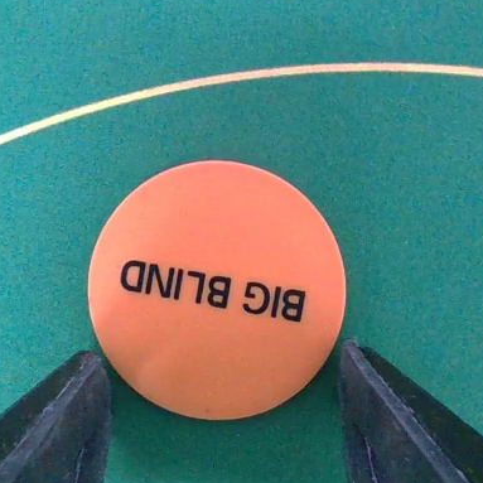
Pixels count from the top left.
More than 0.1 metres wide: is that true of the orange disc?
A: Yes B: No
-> B: No
